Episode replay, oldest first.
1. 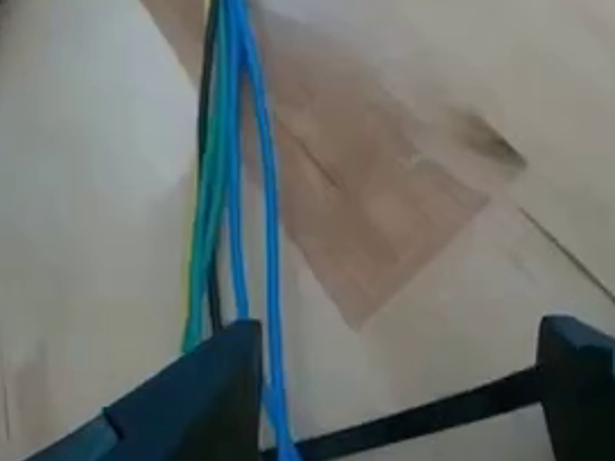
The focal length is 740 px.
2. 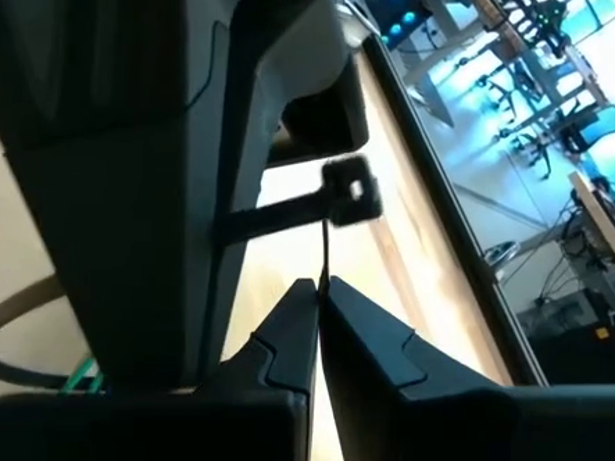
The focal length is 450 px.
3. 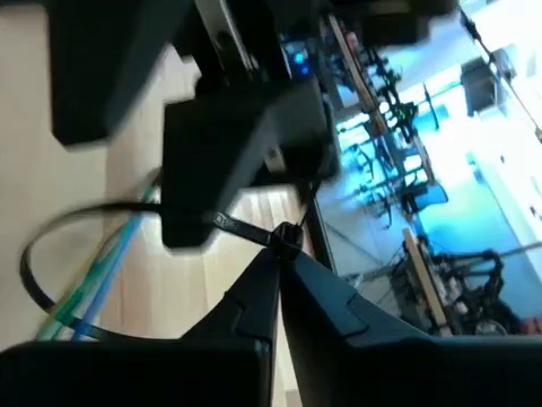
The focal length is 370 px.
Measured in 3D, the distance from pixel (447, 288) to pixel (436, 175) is 1.958 meters.
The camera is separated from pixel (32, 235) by 0.177 meters.
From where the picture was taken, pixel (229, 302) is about 0.070 meters away.
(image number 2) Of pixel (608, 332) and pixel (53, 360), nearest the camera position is pixel (53, 360).
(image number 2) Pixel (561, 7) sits 3.528 meters from the camera.
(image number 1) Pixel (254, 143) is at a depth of 0.180 meters.
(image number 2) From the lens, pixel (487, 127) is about 3.999 meters away.
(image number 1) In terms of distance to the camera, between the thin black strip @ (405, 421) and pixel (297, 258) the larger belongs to pixel (297, 258).
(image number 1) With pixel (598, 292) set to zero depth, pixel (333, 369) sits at 0.028 meters.
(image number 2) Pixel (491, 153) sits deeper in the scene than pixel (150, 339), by 3.743 meters.
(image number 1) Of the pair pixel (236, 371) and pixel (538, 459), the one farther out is pixel (538, 459).
